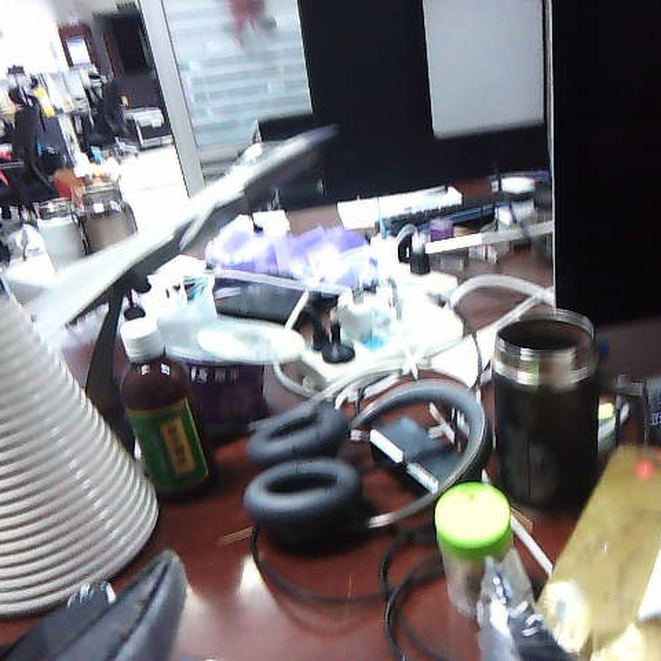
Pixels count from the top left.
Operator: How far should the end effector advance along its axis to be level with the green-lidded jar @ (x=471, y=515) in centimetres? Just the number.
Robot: 23.1
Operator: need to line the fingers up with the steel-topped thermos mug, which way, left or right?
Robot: right
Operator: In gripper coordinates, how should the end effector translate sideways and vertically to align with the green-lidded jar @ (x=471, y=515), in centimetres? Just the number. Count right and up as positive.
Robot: +6.1, -24.4
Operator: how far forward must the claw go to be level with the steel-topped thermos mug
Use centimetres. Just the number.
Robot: 31.9
